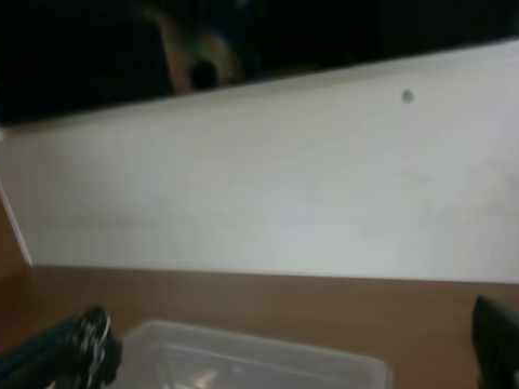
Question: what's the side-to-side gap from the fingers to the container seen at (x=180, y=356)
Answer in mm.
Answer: left: 127 mm

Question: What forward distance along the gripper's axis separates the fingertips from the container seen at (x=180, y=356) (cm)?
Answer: approx. 25 cm

